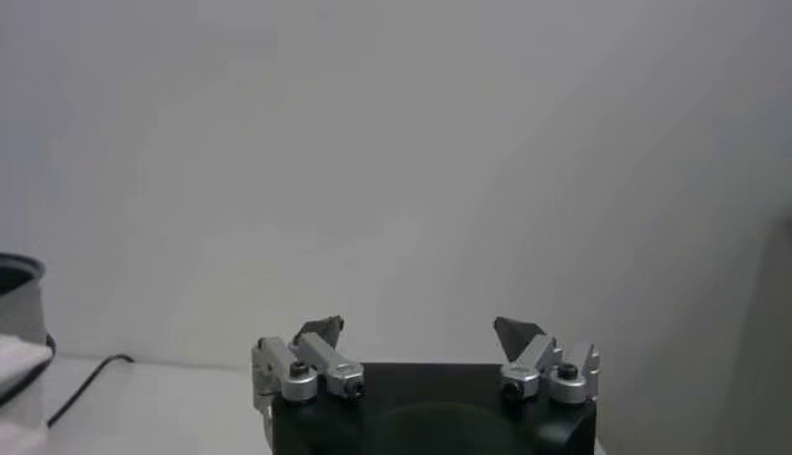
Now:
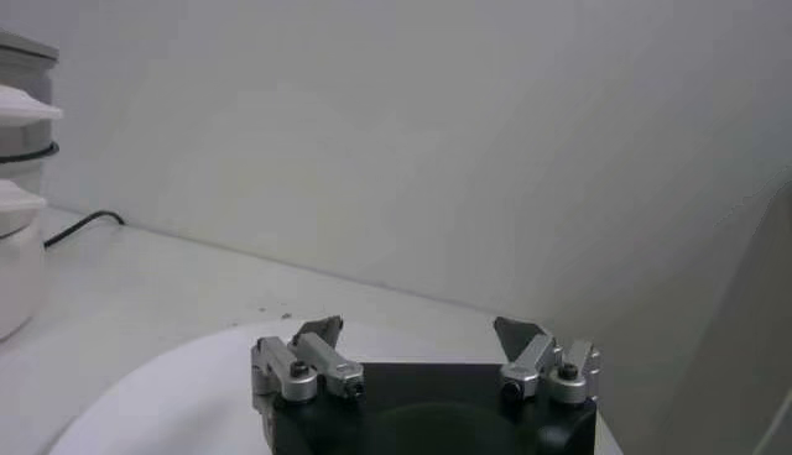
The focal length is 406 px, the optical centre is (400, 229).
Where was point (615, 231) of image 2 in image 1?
[619, 290]
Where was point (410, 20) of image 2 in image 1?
[377, 125]
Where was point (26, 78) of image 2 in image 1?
[16, 310]
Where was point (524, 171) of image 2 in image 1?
[516, 248]
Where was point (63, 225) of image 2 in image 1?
[74, 378]
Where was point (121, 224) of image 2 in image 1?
[132, 362]
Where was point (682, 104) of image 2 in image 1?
[658, 159]
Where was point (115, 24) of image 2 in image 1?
[98, 174]
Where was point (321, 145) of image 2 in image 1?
[312, 255]
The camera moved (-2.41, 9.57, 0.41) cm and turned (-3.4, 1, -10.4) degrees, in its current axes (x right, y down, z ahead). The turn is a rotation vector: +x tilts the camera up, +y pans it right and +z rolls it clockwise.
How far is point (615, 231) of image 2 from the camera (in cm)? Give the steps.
Same point in image 1: (619, 290)
Lens distortion: small
With the camera's turn undone = (619, 290) rotated by (3.4, -1, 10.4) degrees = (596, 302)
Shift in y = 302 − 231 = 71 px
Pixels from centre = 302 − 229 = 73 px
Depth = (focal length × move down − pixels from centre × move ahead) / shift = (406 × 9.57 − 73 × 0.41) / 71 = (3885.42 − 29.93) / 71 = 3855.49 / 71 = 54.3 cm
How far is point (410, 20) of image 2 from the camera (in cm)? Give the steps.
Same point in image 1: (377, 125)
Lens distortion: small
With the camera's turn undone = (377, 125) rotated by (3.4, -1, 10.4) degrees = (391, 96)
Shift in y = 96 − 20 = 76 px
Pixels from centre = 96 − 229 = -133 px
Depth = (focal length × move down − pixels from centre × move ahead) / shift = (406 × 9.57 − (-133) × 0.41) / 76 = (3885.42 − (-54.53)) / 76 = 3939.95 / 76 = 51.8 cm
